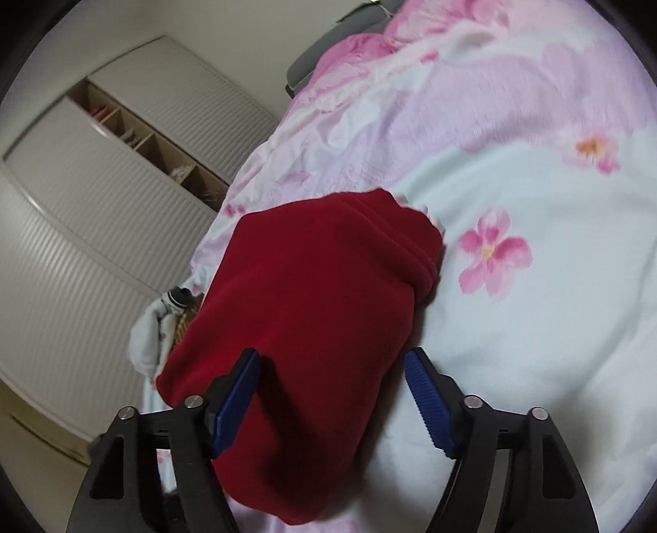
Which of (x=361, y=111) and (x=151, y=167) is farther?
(x=151, y=167)

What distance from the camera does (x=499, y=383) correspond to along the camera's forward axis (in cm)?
9.5

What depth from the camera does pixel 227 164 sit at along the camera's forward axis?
5.123 feet

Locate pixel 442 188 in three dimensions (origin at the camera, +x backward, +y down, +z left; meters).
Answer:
(-0.155, -0.065, -0.076)

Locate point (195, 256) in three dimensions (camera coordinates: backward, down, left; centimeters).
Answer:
(-75.5, -8.6, 45.5)

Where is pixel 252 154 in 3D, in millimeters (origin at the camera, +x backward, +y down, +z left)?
(-684, -396, 243)

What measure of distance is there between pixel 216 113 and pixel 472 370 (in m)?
2.182

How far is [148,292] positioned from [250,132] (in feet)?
4.788

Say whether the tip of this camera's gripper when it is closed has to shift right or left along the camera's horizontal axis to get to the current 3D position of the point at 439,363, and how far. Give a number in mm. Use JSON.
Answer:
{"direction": "right", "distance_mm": 57}

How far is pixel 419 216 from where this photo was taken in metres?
0.144

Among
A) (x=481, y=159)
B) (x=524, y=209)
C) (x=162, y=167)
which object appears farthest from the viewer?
(x=162, y=167)

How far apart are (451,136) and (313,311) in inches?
6.56

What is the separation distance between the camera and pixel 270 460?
9.7cm

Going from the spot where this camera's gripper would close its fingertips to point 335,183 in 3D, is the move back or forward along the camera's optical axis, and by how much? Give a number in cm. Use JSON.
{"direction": "forward", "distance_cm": 12.2}

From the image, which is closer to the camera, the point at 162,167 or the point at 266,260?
the point at 266,260

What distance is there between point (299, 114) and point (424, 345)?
0.577m

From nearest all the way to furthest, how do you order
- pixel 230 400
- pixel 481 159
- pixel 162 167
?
pixel 230 400 < pixel 481 159 < pixel 162 167

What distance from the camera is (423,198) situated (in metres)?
0.164

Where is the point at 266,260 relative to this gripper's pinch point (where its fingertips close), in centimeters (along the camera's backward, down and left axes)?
(-0.6, -4.9, 3.7)

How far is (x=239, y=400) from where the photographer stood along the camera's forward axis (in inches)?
3.29

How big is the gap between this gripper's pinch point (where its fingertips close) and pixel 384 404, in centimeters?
4.7

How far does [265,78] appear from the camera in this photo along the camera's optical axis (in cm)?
156.6

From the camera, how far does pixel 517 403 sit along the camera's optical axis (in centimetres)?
8.4

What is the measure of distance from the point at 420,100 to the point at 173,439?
0.287 m

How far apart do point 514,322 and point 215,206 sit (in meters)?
1.868

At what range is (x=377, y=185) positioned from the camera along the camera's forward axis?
0.655 feet

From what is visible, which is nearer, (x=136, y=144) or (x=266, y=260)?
(x=266, y=260)
